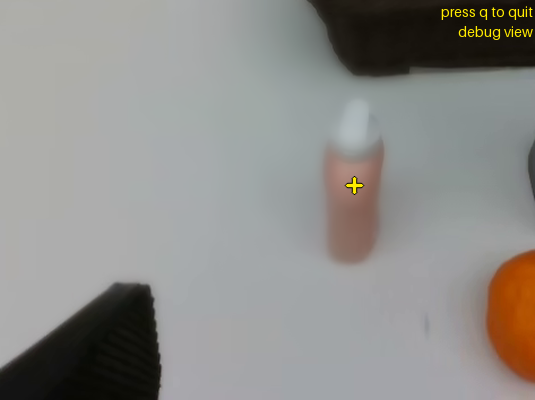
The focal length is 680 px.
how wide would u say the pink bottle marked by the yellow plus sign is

3.1 cm.

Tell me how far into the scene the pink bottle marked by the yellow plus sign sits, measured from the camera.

35.7 cm.

